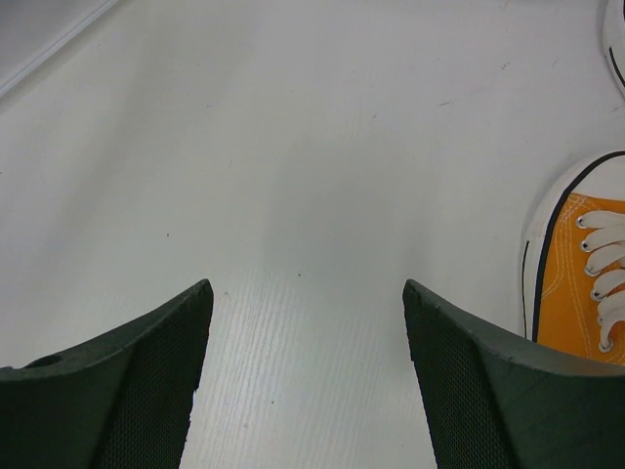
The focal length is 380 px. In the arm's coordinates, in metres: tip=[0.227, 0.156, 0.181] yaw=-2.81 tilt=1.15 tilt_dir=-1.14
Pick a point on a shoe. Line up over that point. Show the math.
Shoe: pixel (573, 253)
Where the gripper would land: (350, 316)
Error right in the picture ≈ 0.158 m
Error up in the picture ≈ 0.037 m
Picture right, in the arm's axes = (cos(yaw), sin(yaw)) = (cos(-2.81), sin(-2.81)) = (-0.946, -0.326)
Picture up, in the arm's axes = (-sin(yaw), cos(yaw)) = (0.326, -0.946)
Move = error right × picture right + error up × picture up = 0.158 × (-0.946, -0.326) + 0.037 × (0.326, -0.946) = (-0.137, -0.087) m
Target = tip + move = (0.227, 0.156) + (-0.137, -0.087) = (0.090, 0.069) m
Distance to move = √((-0.137)² + (-0.087)²) = 0.162 m
Lined up before the move (within 0.02 m)? 0.162 ≥ 0.02, so no
